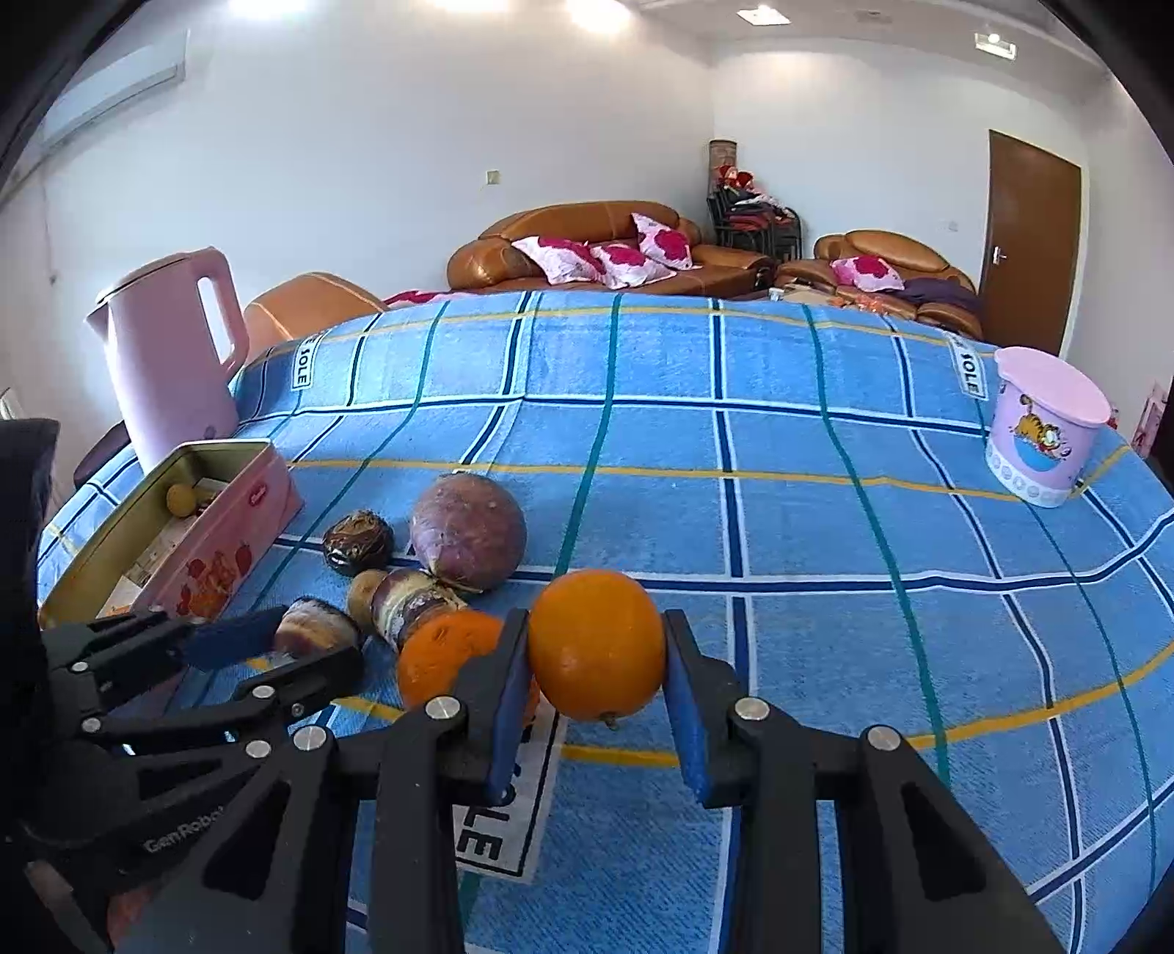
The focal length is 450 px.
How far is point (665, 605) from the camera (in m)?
0.18
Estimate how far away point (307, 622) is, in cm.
13.9
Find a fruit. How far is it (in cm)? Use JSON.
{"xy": [596, 637], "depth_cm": 10.0}
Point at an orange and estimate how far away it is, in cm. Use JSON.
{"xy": [446, 641], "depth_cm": 12.5}
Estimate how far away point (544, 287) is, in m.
1.87
